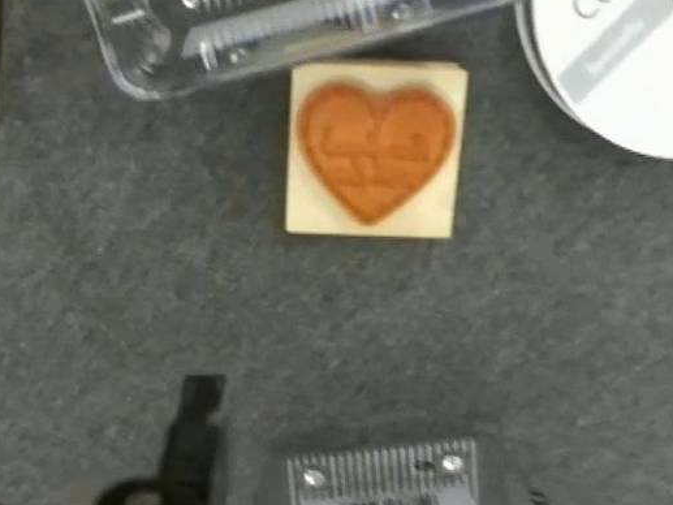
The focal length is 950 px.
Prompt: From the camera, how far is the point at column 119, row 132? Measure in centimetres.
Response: 30.4 cm.

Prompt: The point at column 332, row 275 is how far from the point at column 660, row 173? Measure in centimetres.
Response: 11.2 cm.

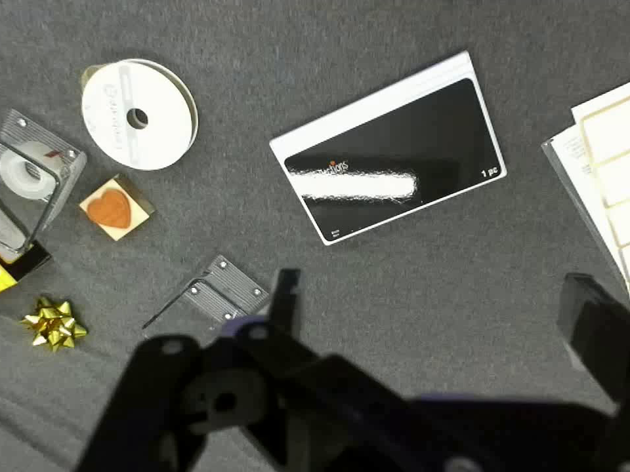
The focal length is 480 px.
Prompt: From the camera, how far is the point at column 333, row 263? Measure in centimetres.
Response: 54.0 cm.

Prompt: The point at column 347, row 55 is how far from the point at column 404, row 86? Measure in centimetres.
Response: 5.8 cm.

